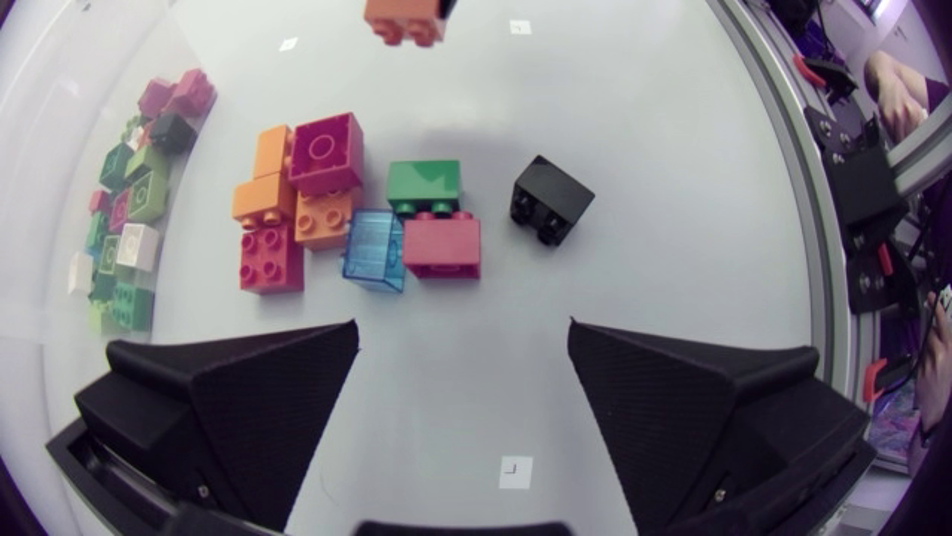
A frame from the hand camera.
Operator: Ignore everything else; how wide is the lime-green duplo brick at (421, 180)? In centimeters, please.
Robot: Something like 2.2 centimeters.
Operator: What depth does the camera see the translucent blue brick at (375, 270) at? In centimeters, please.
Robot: Its depth is about 13.5 centimeters.
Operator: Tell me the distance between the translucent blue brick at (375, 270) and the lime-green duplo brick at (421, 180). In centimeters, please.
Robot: ~4.3 centimeters
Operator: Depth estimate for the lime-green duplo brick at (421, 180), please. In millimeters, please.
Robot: Close to 144 millimeters.
